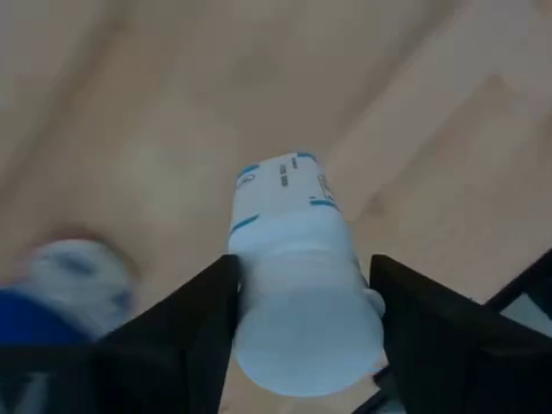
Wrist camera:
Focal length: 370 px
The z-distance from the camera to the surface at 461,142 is 24.1 cm.
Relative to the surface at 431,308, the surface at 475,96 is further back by 15.6 cm.
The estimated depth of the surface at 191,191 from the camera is 22.9 cm.
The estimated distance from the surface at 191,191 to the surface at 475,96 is 18.4 cm.
